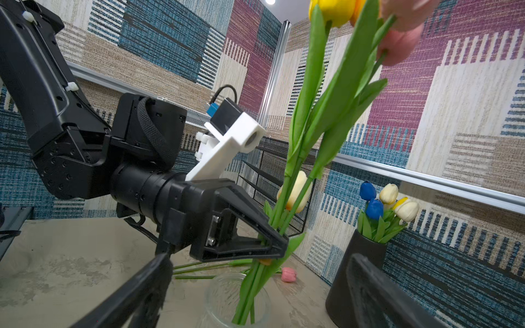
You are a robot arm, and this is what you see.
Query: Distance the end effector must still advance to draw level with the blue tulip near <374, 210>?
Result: about 255 millimeters
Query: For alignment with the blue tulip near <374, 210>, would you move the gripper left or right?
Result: right
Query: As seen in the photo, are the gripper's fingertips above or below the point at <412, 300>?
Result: above
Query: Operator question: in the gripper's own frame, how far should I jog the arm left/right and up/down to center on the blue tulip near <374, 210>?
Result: right by 258 millimeters, down by 186 millimeters
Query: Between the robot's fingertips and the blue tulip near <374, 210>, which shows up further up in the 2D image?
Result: the blue tulip near <374, 210>
